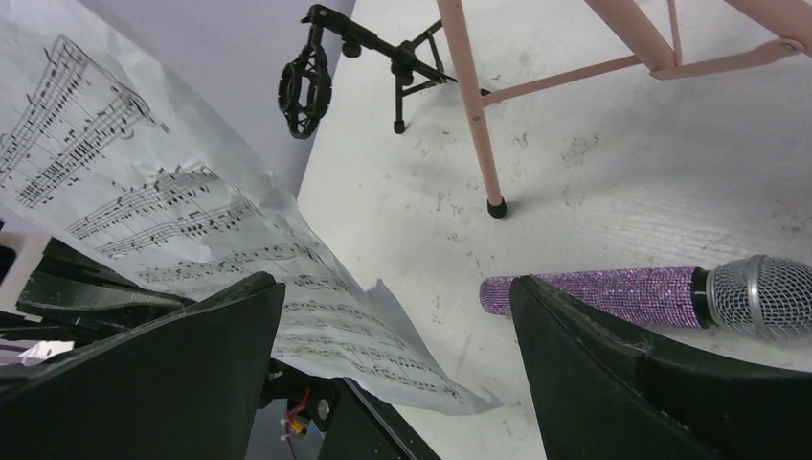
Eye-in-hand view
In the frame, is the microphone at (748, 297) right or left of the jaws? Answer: Right.
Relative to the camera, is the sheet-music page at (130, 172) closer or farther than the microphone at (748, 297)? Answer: Closer.
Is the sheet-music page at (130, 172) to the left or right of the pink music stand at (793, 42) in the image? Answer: Left.
